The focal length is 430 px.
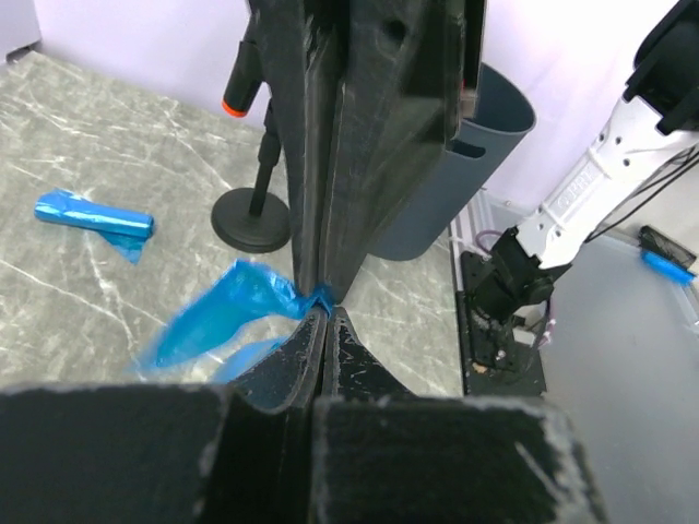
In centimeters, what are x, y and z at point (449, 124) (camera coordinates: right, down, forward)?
(3.7, -5.1, 15.6)

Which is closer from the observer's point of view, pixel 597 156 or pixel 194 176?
pixel 597 156

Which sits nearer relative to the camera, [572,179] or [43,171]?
[572,179]

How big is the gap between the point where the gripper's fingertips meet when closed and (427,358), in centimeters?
42.2

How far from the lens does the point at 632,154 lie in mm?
391

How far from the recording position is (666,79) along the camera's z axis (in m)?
0.349

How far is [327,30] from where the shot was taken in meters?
0.119

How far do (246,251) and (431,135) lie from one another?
426mm

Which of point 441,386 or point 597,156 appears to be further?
point 441,386

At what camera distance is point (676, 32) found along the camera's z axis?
1.102 feet

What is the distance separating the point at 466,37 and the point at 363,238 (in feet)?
0.261

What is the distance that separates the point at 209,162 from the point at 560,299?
1.975ft

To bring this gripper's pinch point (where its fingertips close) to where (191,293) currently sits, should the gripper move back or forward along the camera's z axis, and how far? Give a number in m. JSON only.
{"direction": "forward", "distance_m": 0.340}

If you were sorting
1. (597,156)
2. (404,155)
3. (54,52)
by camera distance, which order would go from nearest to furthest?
(404,155), (597,156), (54,52)

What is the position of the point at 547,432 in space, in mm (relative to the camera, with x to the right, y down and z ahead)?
(15, 13, 32)

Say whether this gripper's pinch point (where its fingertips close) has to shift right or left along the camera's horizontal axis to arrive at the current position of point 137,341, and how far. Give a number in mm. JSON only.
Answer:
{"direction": "left", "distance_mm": 210}

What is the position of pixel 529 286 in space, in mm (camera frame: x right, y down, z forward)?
(221, 27, 521)

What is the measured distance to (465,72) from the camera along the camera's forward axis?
5.98 inches

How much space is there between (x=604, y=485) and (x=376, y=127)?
58.6 centimetres

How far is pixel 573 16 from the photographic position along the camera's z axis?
1.984ft

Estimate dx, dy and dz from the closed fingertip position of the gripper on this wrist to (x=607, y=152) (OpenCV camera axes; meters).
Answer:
(0.255, -0.126, 0.257)

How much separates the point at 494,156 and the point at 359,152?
1.329 feet

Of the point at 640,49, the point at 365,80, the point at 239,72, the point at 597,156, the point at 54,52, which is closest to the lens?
the point at 365,80

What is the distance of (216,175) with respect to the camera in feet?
2.030

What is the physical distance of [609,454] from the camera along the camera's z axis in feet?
1.791

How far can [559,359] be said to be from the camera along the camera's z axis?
2.035ft

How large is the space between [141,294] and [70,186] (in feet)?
0.598
